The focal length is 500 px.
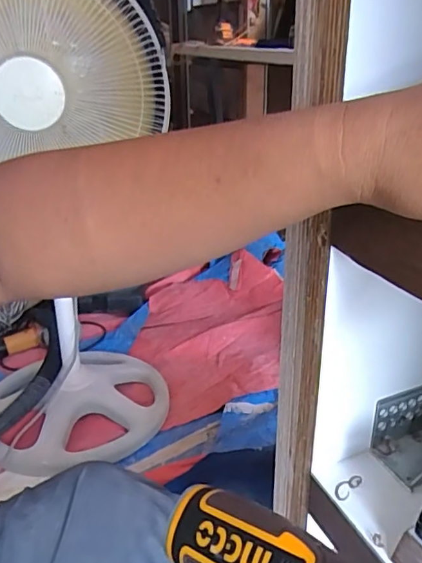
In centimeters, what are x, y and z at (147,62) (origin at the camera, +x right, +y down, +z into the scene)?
(-10.1, -35.5, 81.4)

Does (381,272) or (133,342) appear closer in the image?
(381,272)

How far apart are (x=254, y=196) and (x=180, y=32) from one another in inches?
90.21

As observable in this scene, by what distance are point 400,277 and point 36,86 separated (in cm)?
70.0

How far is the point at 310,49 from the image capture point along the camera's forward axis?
264 millimetres

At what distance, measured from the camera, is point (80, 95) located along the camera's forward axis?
84.7 centimetres

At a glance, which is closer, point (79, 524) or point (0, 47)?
point (79, 524)

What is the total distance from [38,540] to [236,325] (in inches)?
37.95

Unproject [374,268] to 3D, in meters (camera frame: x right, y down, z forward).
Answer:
(0.083, -0.007, 0.253)

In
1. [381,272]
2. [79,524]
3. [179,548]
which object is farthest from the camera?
[79,524]

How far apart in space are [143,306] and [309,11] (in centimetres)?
132.0

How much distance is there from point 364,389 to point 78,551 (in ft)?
1.132

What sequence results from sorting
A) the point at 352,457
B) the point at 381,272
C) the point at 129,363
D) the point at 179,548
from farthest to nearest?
the point at 129,363 → the point at 352,457 → the point at 381,272 → the point at 179,548

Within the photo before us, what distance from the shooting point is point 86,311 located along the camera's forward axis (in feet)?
5.159

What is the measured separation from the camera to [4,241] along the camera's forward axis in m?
0.297

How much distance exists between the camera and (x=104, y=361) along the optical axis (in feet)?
4.097

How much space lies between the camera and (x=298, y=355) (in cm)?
34.5

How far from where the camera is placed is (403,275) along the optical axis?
0.763 feet

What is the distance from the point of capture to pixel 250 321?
4.689ft

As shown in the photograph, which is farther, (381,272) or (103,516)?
(103,516)

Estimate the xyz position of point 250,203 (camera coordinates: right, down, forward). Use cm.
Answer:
(1.9, -3.6, 23.2)

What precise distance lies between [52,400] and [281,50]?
3.289ft

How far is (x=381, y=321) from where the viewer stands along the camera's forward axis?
326 millimetres
